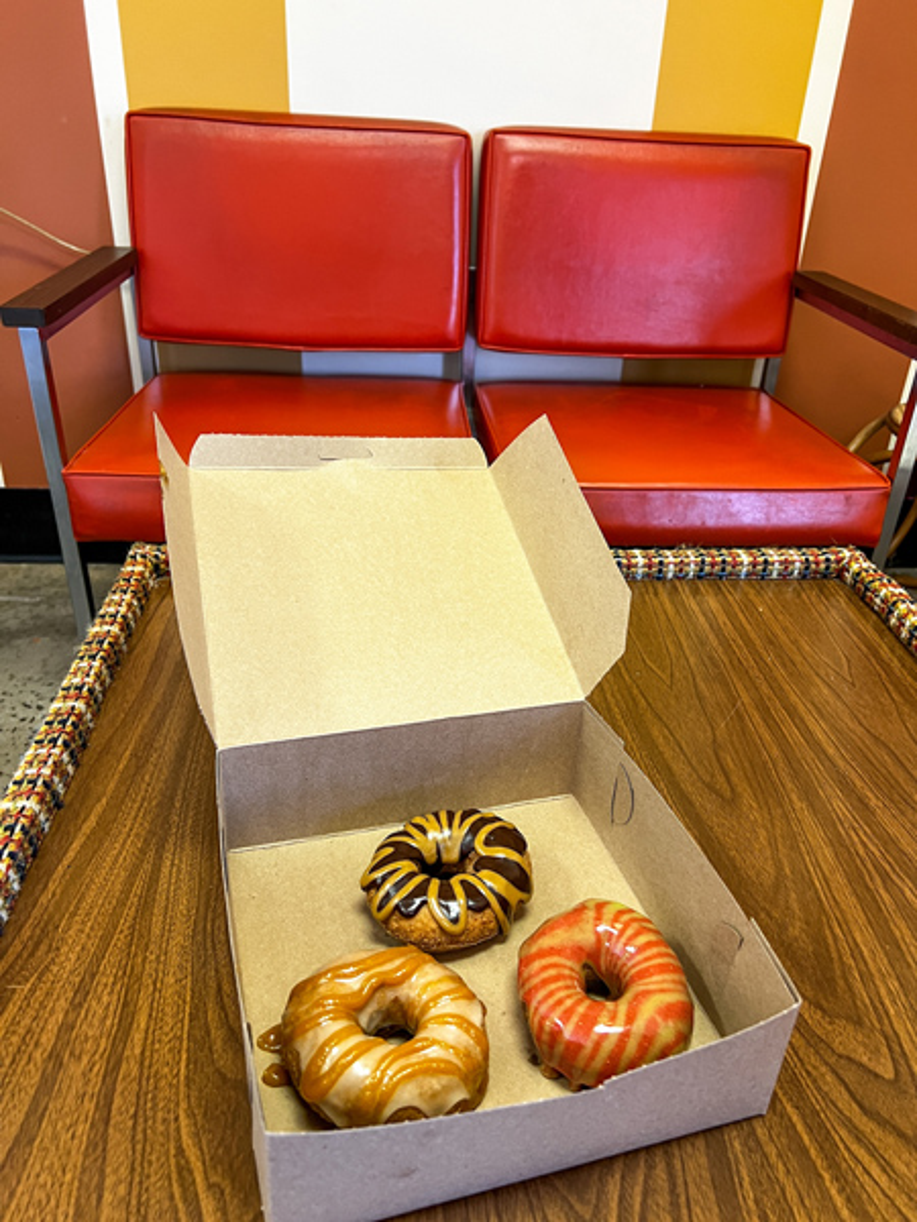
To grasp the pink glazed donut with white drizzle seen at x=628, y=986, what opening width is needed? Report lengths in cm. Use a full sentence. The physical width of the pink glazed donut with white drizzle seen at x=628, y=986 comes out to 8.5cm.
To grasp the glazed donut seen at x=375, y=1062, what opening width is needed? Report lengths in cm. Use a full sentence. The physical width of the glazed donut seen at x=375, y=1062 comes out to 10.0cm.
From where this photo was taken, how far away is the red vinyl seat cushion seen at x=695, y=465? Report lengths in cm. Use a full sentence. Seen from the camera, the red vinyl seat cushion seen at x=695, y=465 lies at a depth of 143.1cm.
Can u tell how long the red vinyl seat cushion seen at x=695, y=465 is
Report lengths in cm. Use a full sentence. The real-world length of the red vinyl seat cushion seen at x=695, y=465 comes to approximately 46.0cm.
